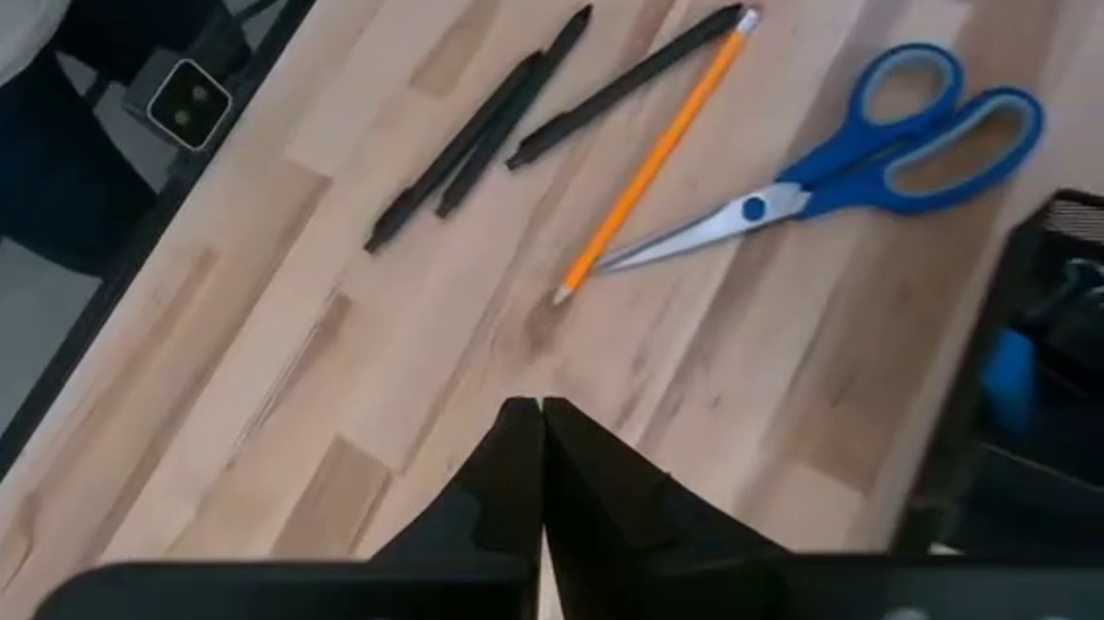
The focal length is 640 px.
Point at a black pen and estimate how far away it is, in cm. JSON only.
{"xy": [717, 24], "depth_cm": 31.8}
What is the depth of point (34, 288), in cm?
137.0
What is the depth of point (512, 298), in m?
0.32
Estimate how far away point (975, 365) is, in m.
0.23
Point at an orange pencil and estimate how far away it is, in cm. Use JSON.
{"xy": [717, 71], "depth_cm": 31.1}
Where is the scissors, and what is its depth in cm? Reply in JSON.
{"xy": [839, 176], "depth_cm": 27.4}
